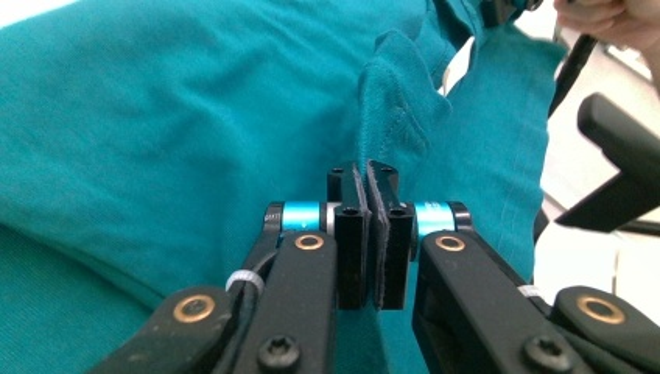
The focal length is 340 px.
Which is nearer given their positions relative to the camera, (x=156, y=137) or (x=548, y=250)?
(x=156, y=137)

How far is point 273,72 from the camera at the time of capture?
17.0 cm

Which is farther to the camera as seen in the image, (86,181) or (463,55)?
(463,55)

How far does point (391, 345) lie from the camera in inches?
4.62

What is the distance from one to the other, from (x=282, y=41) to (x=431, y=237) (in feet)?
0.48

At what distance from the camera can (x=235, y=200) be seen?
0.435 ft

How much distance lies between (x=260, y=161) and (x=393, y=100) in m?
0.07

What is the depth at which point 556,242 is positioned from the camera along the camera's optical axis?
0.31 m

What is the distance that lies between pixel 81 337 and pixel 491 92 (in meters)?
0.26

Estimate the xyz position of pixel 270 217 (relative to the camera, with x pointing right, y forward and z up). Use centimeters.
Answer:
(-1.6, 9.1, -0.8)

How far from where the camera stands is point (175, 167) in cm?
12.9

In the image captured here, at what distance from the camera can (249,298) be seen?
0.07 metres

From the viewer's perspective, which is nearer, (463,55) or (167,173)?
(167,173)

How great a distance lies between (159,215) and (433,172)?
13.3 centimetres

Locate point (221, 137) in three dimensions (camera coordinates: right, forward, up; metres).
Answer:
(-0.045, 0.139, 0.020)

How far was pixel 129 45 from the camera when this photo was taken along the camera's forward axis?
0.14 m

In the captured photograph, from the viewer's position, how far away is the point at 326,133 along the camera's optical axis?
0.17m
